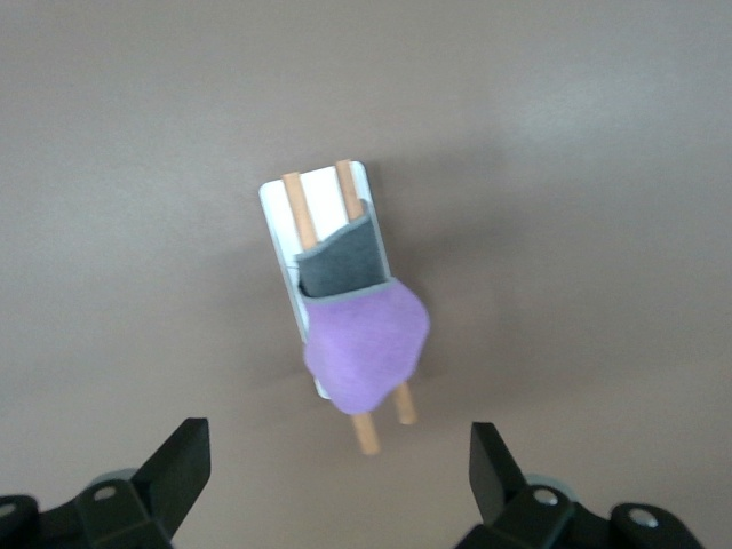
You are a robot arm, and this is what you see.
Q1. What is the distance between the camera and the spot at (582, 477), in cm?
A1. Estimated at 56.8 cm.

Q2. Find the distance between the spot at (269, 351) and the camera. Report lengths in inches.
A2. It's roughly 19.0 in from the lens.

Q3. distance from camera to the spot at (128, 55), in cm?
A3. It's about 40.7 cm away.

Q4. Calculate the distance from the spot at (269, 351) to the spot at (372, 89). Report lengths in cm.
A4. Just about 29.3 cm.

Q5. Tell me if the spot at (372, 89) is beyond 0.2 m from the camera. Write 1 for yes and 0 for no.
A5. 1

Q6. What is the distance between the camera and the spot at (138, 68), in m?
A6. 0.410 m, roughly.

